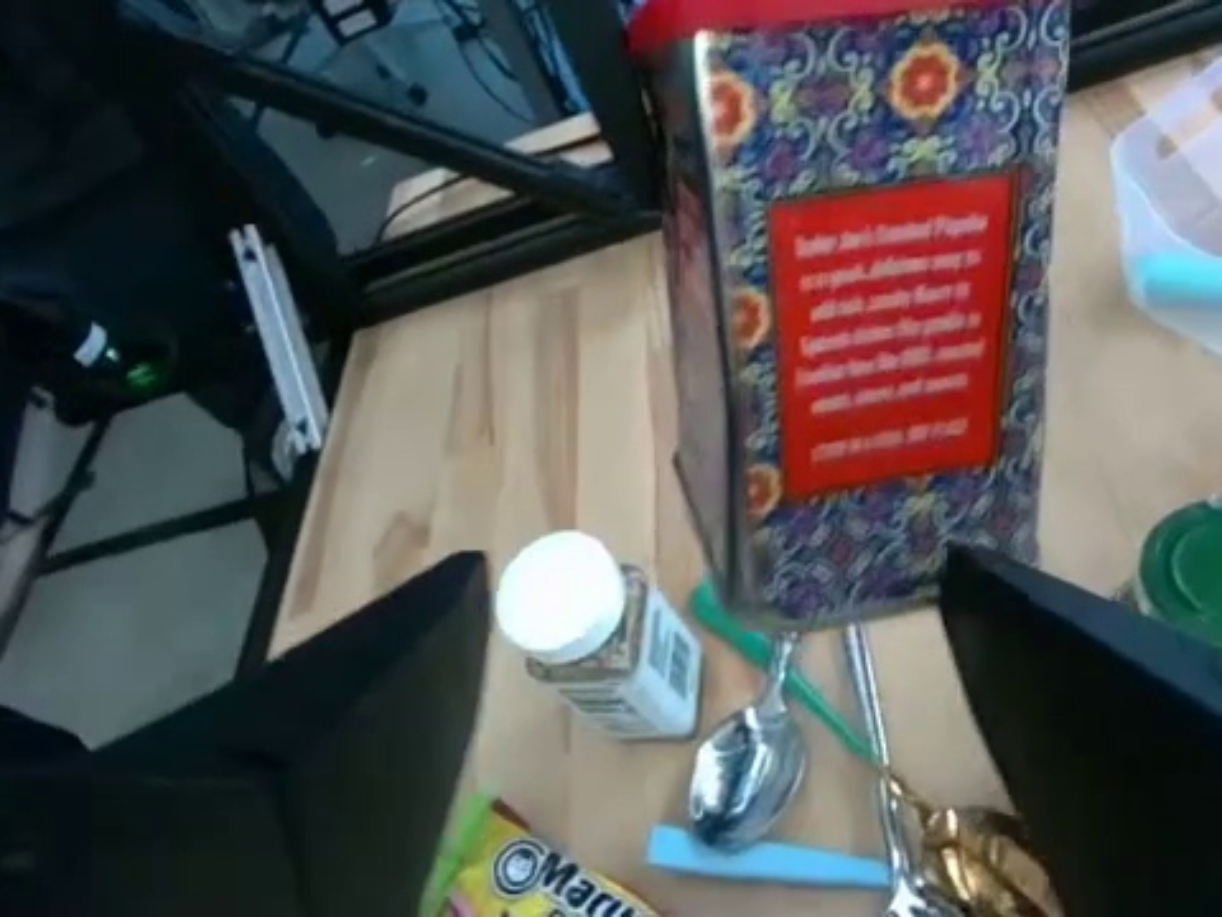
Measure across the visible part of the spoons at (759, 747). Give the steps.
Real size ≈ 3.8 cm
Endpoints: (723, 721), (802, 778)
Apparent size = √((802 − 723)² + (778 − 721)²) = 97 px
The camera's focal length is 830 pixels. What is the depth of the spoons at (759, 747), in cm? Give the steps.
Distance = focal length × real size ÷ apparent size = 830 × 3.8 ÷ 97 = 32.5 cm
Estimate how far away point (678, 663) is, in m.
0.33
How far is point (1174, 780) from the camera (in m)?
0.07
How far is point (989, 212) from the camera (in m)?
0.10
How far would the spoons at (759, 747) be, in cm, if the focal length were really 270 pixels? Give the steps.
Distance = focal length × real size ÷ apparent size = 270 × 3.8 ÷ 97 = 10.6 cm
